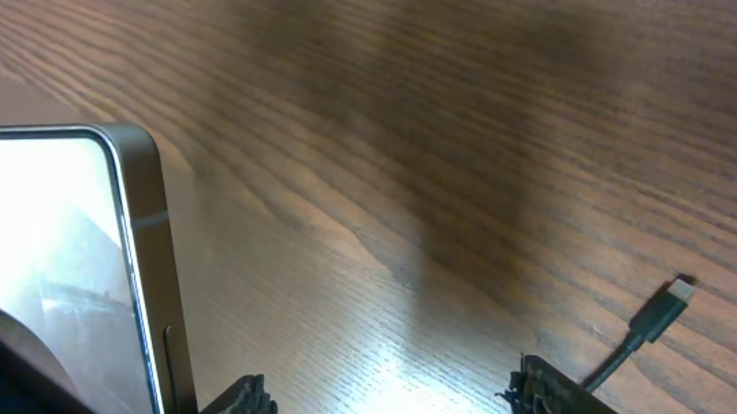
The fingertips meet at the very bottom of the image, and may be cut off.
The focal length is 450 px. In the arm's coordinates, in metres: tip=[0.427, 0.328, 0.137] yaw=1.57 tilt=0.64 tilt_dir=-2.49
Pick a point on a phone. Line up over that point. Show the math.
Phone: pixel (56, 247)
Where the gripper would land: (488, 331)
Offset right in the picture ≈ -0.038 m
Offset up in the picture ≈ 0.032 m
Picture right, in the arm's axes = (cos(yaw), sin(yaw)) = (cos(1.57), sin(1.57)) = (0.001, 1.000)
Picture up, in the arm's axes = (-sin(yaw), cos(yaw)) = (-1.000, 0.001)
Move = offset right * picture right + offset up * picture up = -0.038 * (0.001, 1.000) + 0.032 * (-1.000, 0.001) = (-0.032, -0.038) m
Goal = tip + move = (0.427, 0.328) + (-0.032, -0.038) = (0.395, 0.290) m
Distance to move = sqrt((-0.032)^2 + (-0.038)^2) = 0.050 m
Lined up before the move (within 0.02 m)? 0.050 >= 0.02, so no
